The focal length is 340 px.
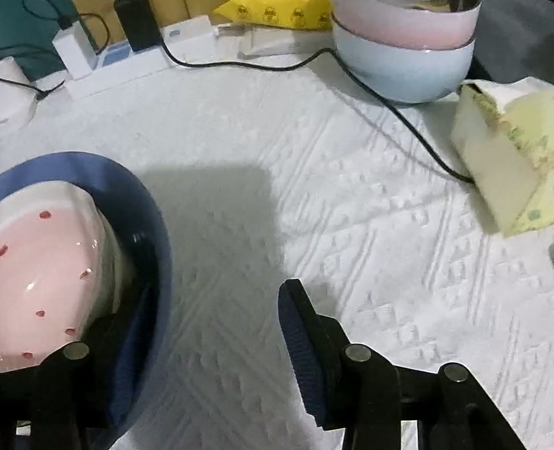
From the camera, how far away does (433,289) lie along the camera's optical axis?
0.569ft

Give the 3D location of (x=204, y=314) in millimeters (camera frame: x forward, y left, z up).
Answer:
(181, 39, -50)

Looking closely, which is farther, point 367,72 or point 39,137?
point 39,137

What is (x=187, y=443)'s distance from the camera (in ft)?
0.46

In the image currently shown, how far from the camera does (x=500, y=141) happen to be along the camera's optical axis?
164 mm

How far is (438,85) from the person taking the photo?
21.1 centimetres

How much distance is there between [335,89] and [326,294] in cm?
18.3

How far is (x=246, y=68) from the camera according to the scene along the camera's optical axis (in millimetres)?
314

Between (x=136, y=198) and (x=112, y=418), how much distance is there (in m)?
0.09

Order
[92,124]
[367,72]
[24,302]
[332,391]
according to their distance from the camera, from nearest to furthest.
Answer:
[332,391] < [24,302] < [367,72] < [92,124]

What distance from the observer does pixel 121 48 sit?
33.7 centimetres

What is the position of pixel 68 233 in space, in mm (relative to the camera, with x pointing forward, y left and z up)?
(129, 90, -5)

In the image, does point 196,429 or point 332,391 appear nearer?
point 332,391

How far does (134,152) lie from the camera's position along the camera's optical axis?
263mm

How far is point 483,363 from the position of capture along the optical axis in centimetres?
14.6

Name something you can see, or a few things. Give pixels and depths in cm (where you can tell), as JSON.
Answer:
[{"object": "dark blue deep plate", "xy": [107, 172], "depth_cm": 13.7}, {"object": "black cable", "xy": [402, 117]}, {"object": "tissue box", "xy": [535, 150]}]

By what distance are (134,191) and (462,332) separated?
0.576ft

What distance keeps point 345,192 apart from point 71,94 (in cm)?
32.4
